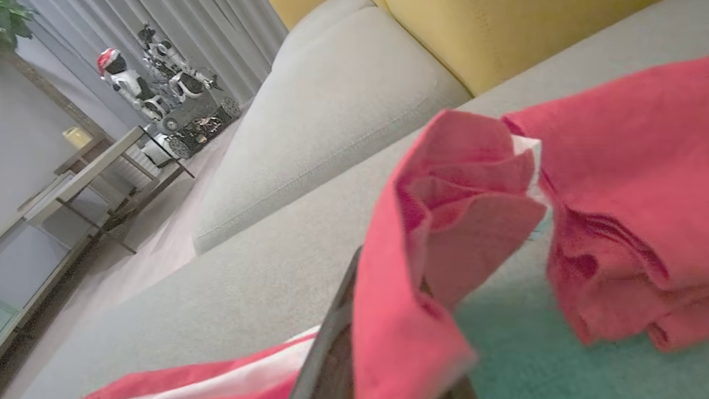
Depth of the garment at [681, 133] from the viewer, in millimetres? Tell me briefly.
From where the picture was taken, the garment at [681, 133] is about 145 millimetres away.

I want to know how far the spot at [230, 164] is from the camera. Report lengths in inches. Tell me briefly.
Relative to the camera, the spot at [230, 164] sits at a depth of 29.7 inches.

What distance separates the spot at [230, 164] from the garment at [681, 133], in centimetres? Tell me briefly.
The straight-line distance between the spot at [230, 164] and the garment at [681, 133] is 72.9 centimetres.

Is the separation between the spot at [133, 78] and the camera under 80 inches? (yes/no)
No

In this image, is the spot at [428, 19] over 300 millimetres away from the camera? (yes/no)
Yes

